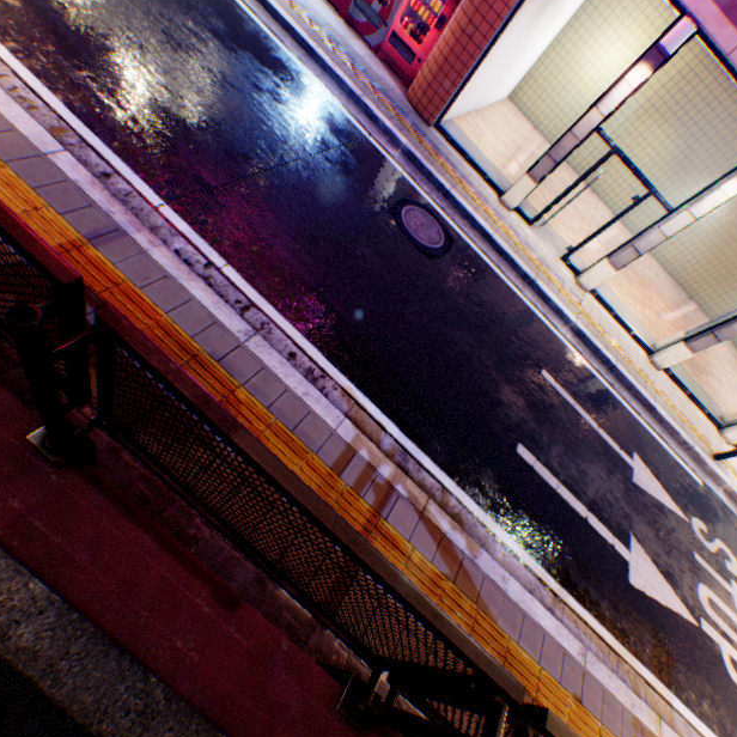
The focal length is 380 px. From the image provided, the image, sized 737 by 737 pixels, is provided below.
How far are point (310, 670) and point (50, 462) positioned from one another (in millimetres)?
1889

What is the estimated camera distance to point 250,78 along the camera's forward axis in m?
6.85

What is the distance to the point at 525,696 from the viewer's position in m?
4.00

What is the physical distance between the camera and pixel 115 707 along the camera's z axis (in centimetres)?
233

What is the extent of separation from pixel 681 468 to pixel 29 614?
11.2m

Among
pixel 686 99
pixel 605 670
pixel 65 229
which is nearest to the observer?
pixel 65 229

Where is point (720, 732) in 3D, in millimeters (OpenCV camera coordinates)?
(5152, 5325, 5540)

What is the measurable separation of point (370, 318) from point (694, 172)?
1460 centimetres

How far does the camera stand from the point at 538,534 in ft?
17.9

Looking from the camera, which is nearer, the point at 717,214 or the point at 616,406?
the point at 616,406

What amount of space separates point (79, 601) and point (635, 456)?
9.21 m

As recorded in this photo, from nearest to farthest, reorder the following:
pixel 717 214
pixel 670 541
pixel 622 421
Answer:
pixel 670 541, pixel 622 421, pixel 717 214

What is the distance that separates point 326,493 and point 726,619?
27.2ft

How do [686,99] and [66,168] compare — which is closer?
[66,168]

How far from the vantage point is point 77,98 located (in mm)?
4748

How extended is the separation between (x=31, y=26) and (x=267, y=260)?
13.4 feet

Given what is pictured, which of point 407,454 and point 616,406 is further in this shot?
point 616,406

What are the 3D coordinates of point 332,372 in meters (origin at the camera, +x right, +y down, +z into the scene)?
(-0.46, 0.05, 4.86)

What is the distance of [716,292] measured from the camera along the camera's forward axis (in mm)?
14613

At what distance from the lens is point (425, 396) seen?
18.1 ft

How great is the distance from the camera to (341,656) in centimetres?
327

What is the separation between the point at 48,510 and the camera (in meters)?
2.00

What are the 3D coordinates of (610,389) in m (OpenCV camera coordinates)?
(5.51, 0.48, 8.66)
